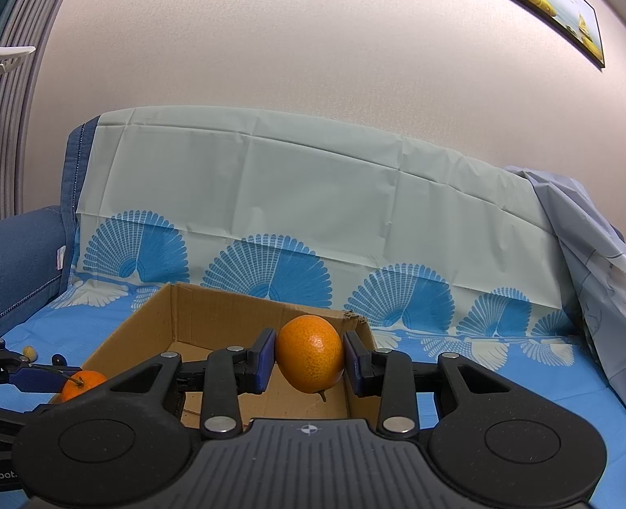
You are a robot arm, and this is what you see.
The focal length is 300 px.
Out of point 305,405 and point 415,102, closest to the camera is point 305,405.
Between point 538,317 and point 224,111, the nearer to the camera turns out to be point 224,111.
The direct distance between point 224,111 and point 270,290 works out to 40.1 centimeters.
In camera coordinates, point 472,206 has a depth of 65.0 centimeters.
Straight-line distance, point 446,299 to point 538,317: 35.8 centimeters.
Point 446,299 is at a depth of 64.7 centimeters.
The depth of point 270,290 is 61.6 centimeters.
